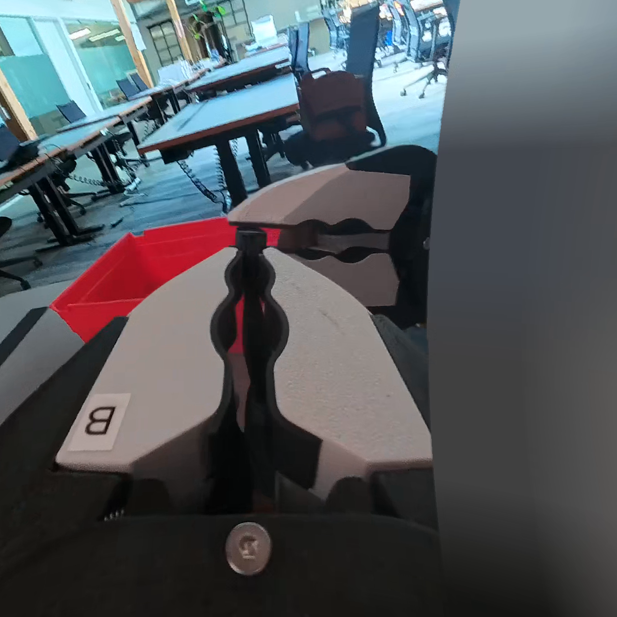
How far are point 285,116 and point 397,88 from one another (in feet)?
12.219

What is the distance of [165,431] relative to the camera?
0.219 feet

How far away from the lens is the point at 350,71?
2078 millimetres

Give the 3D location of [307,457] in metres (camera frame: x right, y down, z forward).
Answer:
(-0.001, 0.026, 0.071)

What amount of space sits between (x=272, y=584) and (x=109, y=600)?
1.9 centimetres

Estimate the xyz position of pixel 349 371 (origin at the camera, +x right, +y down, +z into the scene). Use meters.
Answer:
(0.008, 0.012, 0.083)

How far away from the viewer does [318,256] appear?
168 mm

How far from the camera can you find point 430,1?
406.1 centimetres

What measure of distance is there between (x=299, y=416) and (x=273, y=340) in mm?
36

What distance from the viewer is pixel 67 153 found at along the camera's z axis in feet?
9.078

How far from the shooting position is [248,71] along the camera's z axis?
97.14 inches

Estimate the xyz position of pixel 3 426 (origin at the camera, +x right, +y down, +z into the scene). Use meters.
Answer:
(-0.055, 0.021, 0.064)

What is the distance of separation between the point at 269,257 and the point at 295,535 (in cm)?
7.9

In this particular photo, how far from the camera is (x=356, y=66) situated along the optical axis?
202.3 centimetres

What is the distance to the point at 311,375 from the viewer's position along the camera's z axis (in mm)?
81

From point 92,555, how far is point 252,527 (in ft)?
0.067

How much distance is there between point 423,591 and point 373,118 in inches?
87.89

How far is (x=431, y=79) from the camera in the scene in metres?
4.110
